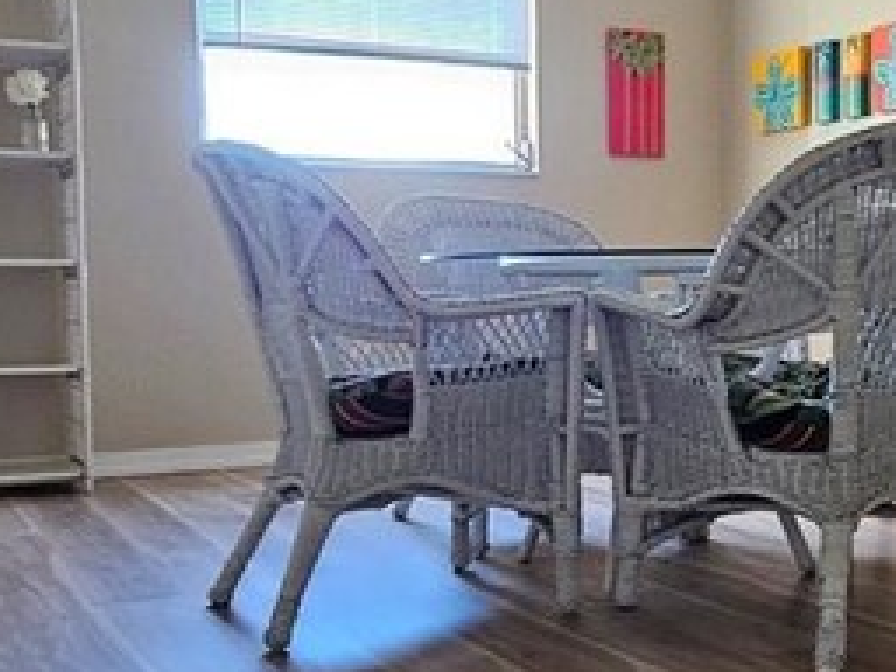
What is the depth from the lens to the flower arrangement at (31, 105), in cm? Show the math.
Edge pixels: (28, 66), (28, 150)
True size parallel to the image plane ≈ 27.6 cm
Size in pixels = 150 - 66 = 84 px
Focal length ≈ 1240 px
Depth = focal length × true size / size in pixels = 1240 × 27.6 / 84 = 407.4 cm
